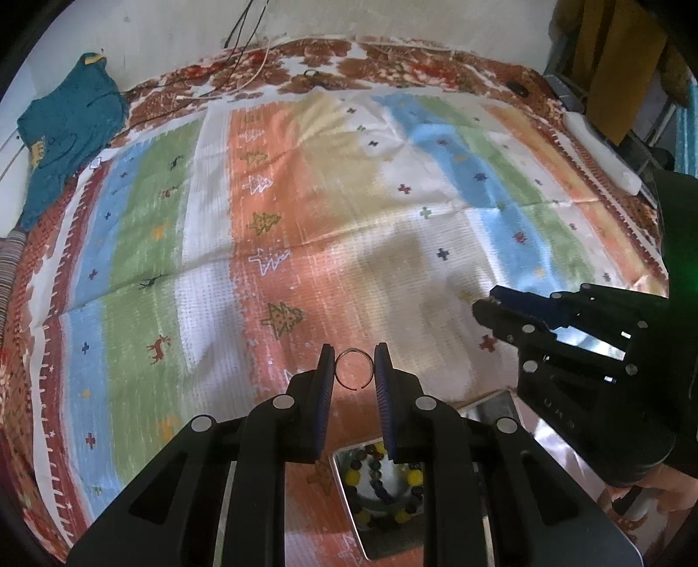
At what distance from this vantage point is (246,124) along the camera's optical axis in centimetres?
39.5

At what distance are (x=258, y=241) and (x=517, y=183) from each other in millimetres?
441

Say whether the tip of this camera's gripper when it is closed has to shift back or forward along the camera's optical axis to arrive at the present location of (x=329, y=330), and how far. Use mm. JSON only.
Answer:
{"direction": "forward", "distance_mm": 119}

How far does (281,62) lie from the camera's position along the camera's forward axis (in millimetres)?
533

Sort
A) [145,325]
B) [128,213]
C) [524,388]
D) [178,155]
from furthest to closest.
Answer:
[178,155] > [128,213] > [145,325] > [524,388]

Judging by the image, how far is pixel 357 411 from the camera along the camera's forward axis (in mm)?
217

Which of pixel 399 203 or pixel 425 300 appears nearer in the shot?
pixel 425 300

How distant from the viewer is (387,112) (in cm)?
45.2

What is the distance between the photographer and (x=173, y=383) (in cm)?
20.0

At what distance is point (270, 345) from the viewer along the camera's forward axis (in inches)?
9.14

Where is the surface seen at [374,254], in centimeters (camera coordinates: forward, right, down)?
(29.2, 2.3, -3.6)

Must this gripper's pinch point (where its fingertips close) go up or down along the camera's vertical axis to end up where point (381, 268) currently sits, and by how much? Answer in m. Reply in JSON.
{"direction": "up", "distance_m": 0.055}

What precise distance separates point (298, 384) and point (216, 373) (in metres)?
0.164

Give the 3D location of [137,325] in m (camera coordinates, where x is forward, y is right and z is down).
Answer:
(0.218, -0.235, 0.041)

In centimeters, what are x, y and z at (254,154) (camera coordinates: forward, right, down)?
(35.6, -15.3, -20.6)

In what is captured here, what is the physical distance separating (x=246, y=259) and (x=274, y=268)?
0.104 feet

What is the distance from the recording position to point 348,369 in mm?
234

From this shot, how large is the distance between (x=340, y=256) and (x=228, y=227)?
14.3cm

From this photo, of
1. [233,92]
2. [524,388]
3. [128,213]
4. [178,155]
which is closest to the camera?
[524,388]

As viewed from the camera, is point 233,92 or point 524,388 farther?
point 233,92

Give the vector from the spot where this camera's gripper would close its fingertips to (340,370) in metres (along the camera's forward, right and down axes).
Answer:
(0.101, -0.012, 0.040)

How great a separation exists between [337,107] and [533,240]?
16.46 inches

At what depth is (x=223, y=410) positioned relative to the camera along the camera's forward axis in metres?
0.194

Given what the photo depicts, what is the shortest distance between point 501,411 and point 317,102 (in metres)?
0.569

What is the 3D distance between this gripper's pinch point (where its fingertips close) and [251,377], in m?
0.129

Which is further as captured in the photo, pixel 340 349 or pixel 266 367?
pixel 340 349

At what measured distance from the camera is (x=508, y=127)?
1.713 feet
